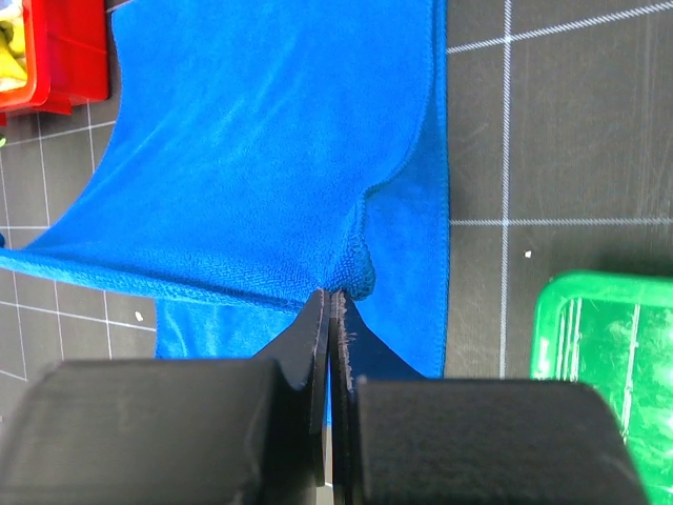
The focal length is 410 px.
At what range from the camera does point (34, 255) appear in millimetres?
252

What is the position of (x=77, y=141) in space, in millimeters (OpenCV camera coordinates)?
(-293, -124, 457)

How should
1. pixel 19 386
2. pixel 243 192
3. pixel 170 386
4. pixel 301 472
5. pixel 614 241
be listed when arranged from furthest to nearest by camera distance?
pixel 19 386 > pixel 243 192 > pixel 614 241 > pixel 301 472 > pixel 170 386

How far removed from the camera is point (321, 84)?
289mm

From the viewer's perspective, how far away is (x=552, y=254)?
0.793ft

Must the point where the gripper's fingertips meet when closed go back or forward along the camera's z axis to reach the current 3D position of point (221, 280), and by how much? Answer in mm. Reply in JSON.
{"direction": "forward", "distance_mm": 43}

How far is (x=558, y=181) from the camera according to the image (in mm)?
236

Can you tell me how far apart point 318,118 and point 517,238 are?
0.15 meters

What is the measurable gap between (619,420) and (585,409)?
0.26m

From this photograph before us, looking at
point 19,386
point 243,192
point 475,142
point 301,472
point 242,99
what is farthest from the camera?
point 19,386

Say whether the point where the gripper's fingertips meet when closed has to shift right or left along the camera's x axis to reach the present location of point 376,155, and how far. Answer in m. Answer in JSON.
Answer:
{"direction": "right", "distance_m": 0.028}

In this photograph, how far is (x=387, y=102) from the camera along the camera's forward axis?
26.8 centimetres

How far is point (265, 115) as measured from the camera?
30.8 cm

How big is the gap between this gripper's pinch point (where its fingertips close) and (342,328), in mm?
45

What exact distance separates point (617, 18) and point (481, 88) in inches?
2.89

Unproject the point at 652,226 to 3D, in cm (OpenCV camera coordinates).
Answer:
(16.8, -1.3, 21.7)

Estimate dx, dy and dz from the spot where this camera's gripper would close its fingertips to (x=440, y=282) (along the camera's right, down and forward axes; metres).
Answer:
(0.071, 0.002, 0.125)

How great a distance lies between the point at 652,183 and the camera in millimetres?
215

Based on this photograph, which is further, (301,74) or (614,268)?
(301,74)

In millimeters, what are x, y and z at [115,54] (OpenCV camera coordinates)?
(-224, -198, 408)

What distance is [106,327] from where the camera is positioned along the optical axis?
46.9 cm

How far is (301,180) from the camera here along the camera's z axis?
10.83 inches

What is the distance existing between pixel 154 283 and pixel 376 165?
0.15 metres

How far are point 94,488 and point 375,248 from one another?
0.27 metres

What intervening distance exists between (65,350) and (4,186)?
9.37 inches

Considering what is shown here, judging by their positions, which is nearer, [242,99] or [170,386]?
[170,386]

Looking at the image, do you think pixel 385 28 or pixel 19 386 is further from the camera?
pixel 19 386
